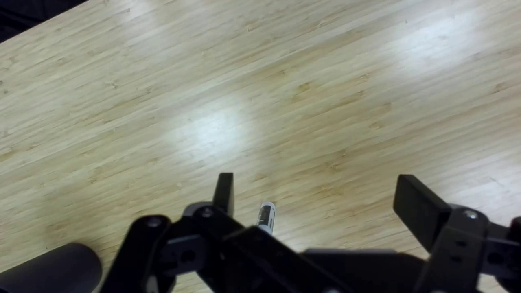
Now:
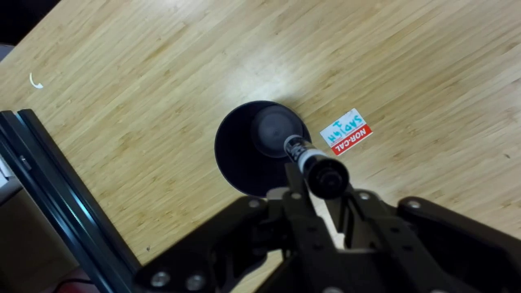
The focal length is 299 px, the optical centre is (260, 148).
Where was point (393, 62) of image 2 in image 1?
hidden
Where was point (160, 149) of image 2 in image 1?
out of view
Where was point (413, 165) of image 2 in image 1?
out of view
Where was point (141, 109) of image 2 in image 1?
out of view
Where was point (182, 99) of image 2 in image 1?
out of view
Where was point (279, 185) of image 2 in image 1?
on the gripper
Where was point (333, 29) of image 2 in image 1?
[134, 192]
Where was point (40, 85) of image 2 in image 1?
out of view
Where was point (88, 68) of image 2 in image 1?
out of view
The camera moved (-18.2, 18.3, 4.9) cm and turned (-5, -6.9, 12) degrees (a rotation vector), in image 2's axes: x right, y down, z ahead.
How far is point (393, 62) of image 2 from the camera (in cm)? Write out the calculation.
Match in image 1: hidden, so can't triangulate
Depth ≈ 33.7 cm
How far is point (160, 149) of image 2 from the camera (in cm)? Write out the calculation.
Match in image 1: out of view, so can't triangulate
Depth ≈ 40.8 cm
